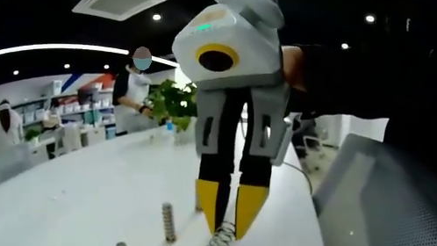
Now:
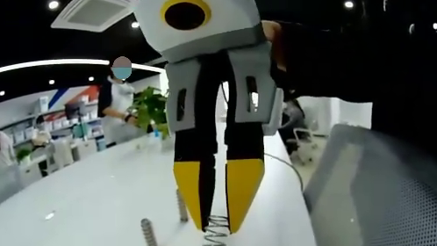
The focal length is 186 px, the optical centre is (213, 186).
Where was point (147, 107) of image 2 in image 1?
[165, 99]
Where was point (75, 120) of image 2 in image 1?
[87, 106]
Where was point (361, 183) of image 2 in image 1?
[370, 192]
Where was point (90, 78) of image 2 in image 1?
[106, 66]
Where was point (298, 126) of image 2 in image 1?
[308, 133]
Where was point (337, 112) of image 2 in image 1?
[347, 125]
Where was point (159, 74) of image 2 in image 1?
[175, 68]
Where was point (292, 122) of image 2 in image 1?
[302, 129]
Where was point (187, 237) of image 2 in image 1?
[202, 228]
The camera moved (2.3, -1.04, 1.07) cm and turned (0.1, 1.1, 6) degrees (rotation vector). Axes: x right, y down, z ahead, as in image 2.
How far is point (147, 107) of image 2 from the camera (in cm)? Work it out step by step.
Same point in image 1: (165, 99)
Lens distortion: too large to triangulate
Estimated depth ≈ 76.5 cm
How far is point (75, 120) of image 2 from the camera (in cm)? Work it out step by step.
Same point in image 1: (87, 106)
Lens distortion: too large to triangulate
Estimated depth ≈ 302.6 cm
